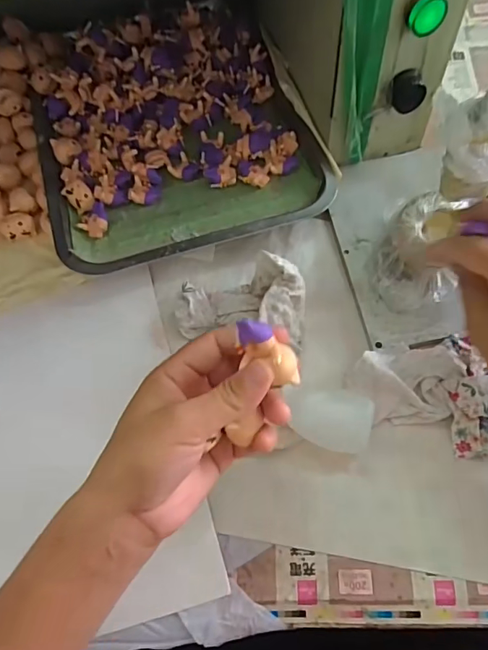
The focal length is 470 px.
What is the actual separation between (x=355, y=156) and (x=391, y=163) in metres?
0.036

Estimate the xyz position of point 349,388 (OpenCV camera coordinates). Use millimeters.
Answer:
(88, 53, 383)

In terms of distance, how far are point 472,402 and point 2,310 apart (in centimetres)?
40.9

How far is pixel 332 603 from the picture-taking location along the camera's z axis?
1.040ft

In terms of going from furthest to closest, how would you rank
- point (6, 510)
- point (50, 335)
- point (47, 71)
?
point (47, 71)
point (50, 335)
point (6, 510)

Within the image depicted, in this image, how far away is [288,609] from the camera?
31.7 cm

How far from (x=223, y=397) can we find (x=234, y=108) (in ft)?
1.210

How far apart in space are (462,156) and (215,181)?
24.2 cm

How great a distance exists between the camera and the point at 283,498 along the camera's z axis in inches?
13.71

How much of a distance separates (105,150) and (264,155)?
0.157 metres

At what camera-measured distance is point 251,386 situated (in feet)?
0.814

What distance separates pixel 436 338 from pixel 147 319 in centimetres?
25.0

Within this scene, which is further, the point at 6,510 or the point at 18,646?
the point at 6,510

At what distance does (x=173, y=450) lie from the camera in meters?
0.234

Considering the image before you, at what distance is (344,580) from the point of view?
32.0 cm

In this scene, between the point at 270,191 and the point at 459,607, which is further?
the point at 270,191

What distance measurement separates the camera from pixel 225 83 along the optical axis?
520mm

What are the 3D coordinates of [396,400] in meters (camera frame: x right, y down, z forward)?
(0.122, 0.061, 0.367)

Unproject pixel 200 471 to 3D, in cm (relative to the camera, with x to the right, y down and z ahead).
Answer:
(-2.6, 8.8, 27.6)

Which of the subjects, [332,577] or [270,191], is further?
[270,191]

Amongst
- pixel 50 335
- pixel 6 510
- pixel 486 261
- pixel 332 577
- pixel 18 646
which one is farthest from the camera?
pixel 50 335

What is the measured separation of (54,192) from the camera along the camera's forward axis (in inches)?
17.93

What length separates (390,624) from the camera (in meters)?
0.311
